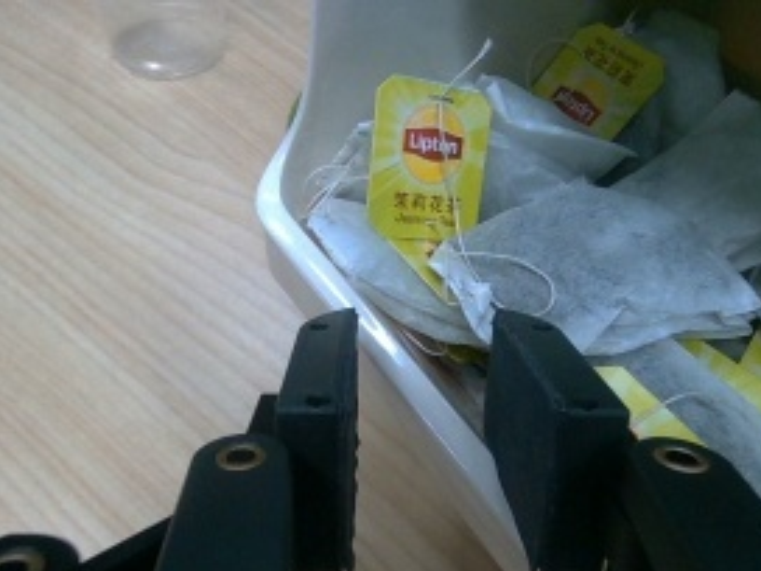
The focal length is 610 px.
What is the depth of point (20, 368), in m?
0.174
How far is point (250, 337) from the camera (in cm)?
18.5
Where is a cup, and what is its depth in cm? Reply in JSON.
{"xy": [169, 34], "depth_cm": 27.0}
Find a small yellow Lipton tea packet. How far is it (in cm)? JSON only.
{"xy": [415, 146], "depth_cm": 15.0}
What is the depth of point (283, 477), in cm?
6.6
